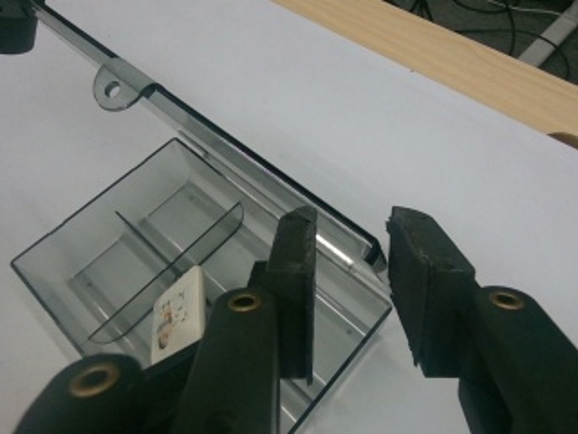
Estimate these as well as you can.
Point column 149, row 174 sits 0.273 m from the camera.
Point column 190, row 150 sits 0.271 m from the camera.
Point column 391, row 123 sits 0.318 m from the camera.
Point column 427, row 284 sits 0.074 m from the camera.
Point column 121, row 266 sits 0.278 m from the camera.
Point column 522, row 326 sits 0.060 m from the camera.
